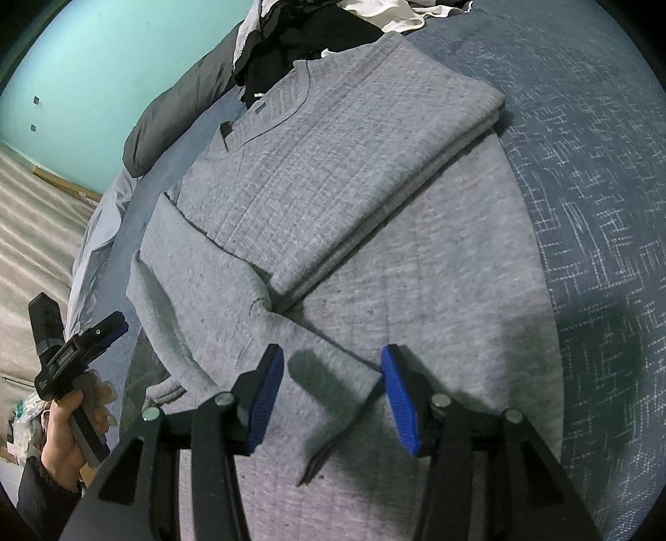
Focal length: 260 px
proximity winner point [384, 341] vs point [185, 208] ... Point [384, 341]
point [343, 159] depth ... 0.170 meters
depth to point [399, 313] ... 0.114 meters
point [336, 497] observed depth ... 0.091 meters
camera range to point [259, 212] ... 0.204 meters
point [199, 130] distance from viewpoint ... 0.568 meters
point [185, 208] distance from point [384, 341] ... 0.329 meters
